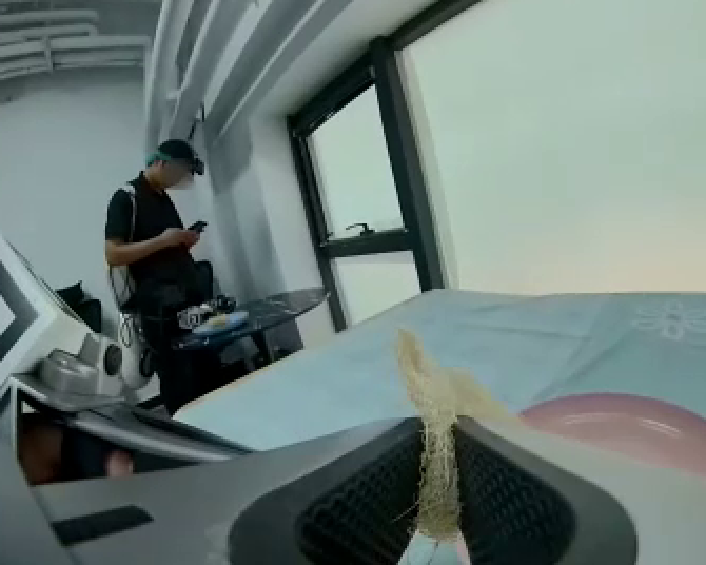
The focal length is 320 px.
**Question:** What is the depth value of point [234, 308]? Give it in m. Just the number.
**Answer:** 1.801

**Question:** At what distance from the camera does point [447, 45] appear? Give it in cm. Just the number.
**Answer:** 103.4

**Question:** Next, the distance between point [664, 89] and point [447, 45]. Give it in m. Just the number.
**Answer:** 0.835

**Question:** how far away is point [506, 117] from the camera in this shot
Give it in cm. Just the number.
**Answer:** 93.9

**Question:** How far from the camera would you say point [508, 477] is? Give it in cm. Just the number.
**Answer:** 6.7

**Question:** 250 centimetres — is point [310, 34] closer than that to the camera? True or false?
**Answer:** True

